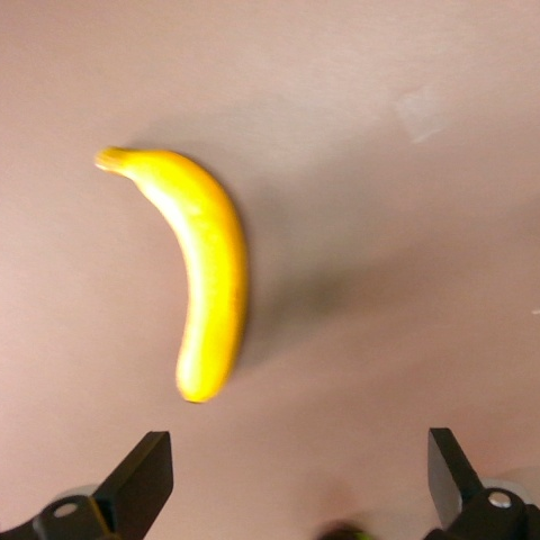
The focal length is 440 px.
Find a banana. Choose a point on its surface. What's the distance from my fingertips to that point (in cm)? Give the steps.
Where the fingertips would meet: pixel (302, 439), depth: about 16.4 cm
Banana: pixel (200, 270), depth: about 28.8 cm
Ahead = object depth - fingertip depth = 28.8 - 16.4 = 12.4 cm
Right of the fingertips: about -7.5 cm
Down from the fingertips: about -6.5 cm
Distance = sqrt(ahead^2 + right^2 + down^2) = sqrt(12.4^2 + (-7.5)^2 + (-6.5)^2) = 15.9 cm
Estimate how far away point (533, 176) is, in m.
0.291
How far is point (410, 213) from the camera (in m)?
0.302
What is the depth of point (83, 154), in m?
0.297
